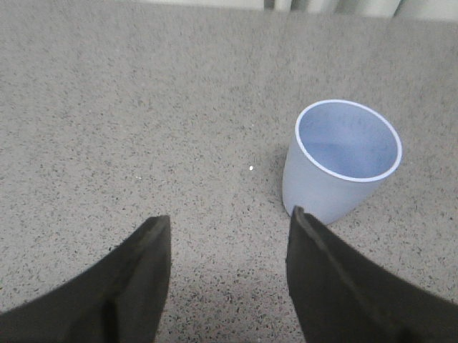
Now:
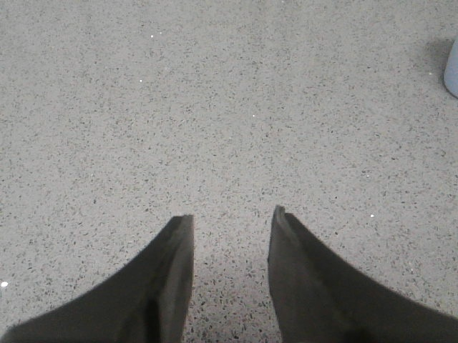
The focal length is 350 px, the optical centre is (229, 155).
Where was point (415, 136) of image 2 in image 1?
[393, 229]
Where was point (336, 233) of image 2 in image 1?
hidden
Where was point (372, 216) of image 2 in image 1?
hidden
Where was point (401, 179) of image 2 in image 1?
hidden
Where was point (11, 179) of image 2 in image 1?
out of view
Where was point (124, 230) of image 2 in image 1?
hidden
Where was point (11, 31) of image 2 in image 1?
out of view
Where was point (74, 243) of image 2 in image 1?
hidden
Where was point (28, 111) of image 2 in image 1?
out of view
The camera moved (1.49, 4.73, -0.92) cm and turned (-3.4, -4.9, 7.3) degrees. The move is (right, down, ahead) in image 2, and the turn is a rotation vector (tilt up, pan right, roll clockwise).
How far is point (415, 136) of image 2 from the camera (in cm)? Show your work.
Match in image 1: (393, 229)
Lens distortion: small
Without the rotation = (393, 229) rotated by (3.4, 4.9, -7.3) degrees = (437, 186)
Parallax in y = 186 - 136 = 50 px
Pixels from centre = 186 - 155 = 31 px
Depth = (focal length * move down - pixels from centre * move ahead) / parallax = (350 * 4.73 - 31 * (-0.92)) / 50 = (1655.5 - (-28.52)) / 50 = 1684.02 / 50 = 33.7 cm
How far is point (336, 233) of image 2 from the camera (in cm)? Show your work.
Match in image 1: hidden, so can't triangulate
Depth ≈ 28.8 cm
